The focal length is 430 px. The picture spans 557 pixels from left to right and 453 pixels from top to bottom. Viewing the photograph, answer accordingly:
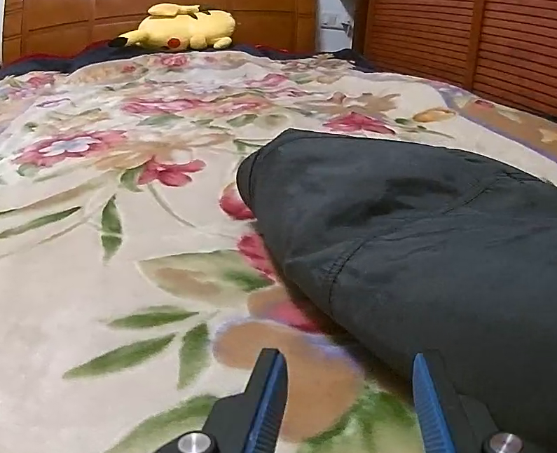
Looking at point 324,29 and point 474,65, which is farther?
point 324,29

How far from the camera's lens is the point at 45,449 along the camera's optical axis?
188 mm

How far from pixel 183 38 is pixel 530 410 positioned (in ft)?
5.56

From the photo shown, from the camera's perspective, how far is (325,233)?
0.981ft

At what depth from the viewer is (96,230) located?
1.367 feet

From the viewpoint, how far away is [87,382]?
23.8cm

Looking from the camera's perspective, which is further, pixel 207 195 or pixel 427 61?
pixel 427 61

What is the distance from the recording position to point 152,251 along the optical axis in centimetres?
38.3

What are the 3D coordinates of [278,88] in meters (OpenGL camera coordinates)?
(-0.008, 0.388, -1.175)

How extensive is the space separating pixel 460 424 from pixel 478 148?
707mm

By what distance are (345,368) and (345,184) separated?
0.455 feet

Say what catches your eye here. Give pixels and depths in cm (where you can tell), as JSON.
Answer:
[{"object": "folded dark garment", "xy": [469, 248]}, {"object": "yellow plush toy", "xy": [181, 27], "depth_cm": 155.9}, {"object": "floral bedspread", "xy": [27, 262], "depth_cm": 35.9}]

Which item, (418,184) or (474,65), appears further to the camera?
(474,65)

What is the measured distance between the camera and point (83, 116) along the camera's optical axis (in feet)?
2.90

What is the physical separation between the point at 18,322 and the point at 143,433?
156 mm

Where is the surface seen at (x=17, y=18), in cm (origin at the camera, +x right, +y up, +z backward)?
(-118.3, 90.2, -147.6)

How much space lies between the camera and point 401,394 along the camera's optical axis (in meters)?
0.22

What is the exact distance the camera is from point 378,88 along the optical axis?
1.02 metres
